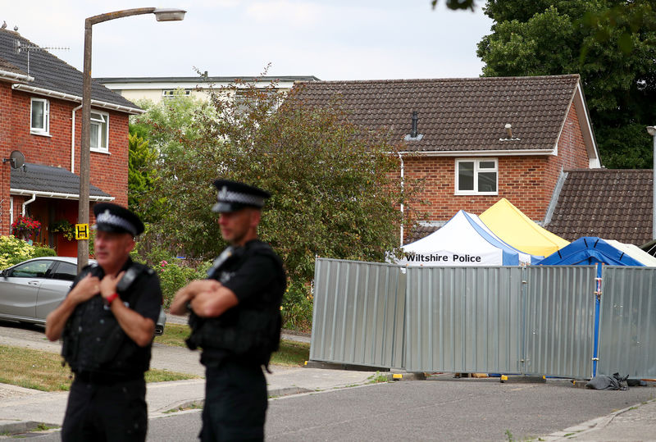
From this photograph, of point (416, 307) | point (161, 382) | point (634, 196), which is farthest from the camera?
point (634, 196)

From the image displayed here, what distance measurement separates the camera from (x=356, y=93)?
1346 inches

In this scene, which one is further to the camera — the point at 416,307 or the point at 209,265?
the point at 209,265

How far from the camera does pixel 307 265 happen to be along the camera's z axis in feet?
60.3

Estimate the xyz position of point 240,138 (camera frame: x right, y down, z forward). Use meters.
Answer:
(-1.73, -1.64, 19.19)

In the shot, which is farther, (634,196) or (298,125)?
(634,196)

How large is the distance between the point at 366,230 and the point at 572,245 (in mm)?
3928

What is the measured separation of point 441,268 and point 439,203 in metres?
14.9

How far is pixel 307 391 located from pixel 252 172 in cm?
557

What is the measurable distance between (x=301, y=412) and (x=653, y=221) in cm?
1836

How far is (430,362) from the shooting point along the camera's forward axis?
1653 cm

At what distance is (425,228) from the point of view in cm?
3100

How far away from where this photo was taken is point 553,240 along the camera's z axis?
2059cm

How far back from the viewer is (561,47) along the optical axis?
41094 mm

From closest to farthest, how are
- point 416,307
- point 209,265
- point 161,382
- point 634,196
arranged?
point 161,382 < point 416,307 < point 209,265 < point 634,196

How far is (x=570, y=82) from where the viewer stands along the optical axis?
3253cm

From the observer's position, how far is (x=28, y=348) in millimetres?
16406

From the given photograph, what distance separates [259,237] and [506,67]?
2569cm

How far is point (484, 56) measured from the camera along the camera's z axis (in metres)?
43.1

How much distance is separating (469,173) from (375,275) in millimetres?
15009

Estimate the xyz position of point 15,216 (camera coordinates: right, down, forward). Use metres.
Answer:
(-8.48, -0.13, 26.36)

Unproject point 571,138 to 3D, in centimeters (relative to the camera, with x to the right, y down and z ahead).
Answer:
(860, -292, 3419)

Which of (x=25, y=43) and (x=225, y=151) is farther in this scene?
(x=25, y=43)
